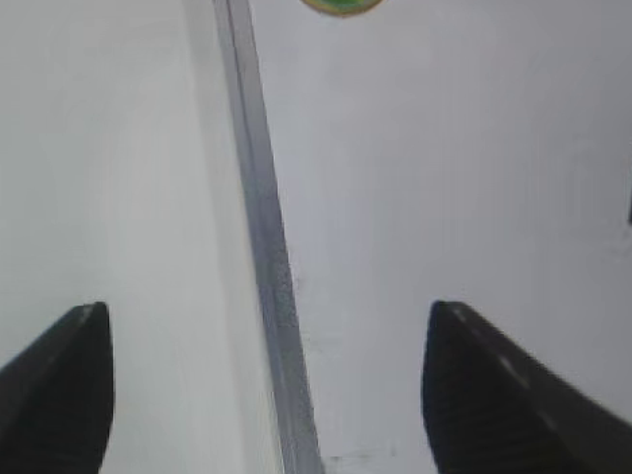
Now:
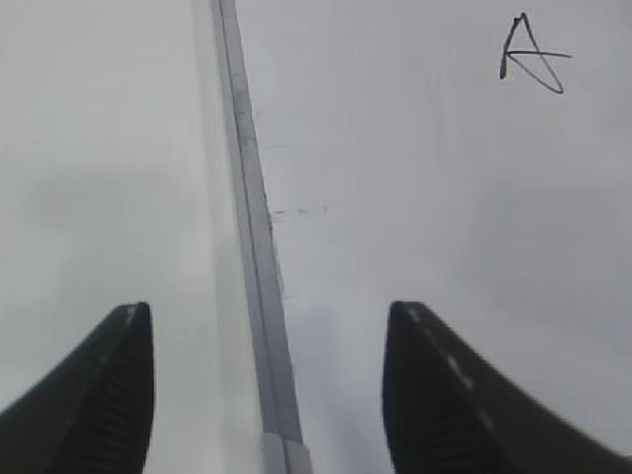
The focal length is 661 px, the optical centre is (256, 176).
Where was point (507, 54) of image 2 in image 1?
out of view
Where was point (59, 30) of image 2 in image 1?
[1, 93]
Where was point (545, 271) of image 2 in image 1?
out of view
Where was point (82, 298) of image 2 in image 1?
out of view
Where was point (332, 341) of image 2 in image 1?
out of view
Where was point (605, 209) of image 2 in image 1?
out of view
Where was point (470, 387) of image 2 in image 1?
on the gripper
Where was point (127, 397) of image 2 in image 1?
on the gripper
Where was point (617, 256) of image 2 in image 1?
out of view
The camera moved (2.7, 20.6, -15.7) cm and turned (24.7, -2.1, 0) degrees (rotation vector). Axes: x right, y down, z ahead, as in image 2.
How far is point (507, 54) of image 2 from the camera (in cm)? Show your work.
In image 1: out of view, so can't triangulate
Estimated depth ~ 43.2 cm
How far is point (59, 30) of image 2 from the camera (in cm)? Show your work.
In image 1: (1, 93)
Lens distortion: small
Corrected for the turn = (1, 93) rotated by (-24.7, 2.1, 0) degrees = (19, 384)
Parallax in y = 384 - 30 = 354 px
Pixels from centre = 384 - 176 = 208 px
Depth = (focal length * move down - pixels from centre * move ahead) / parallax = (661 * 20.6 - 208 * (-15.7)) / 354 = (13616.6 - (-3265.6)) / 354 = 16882.2 / 354 = 47.7 cm
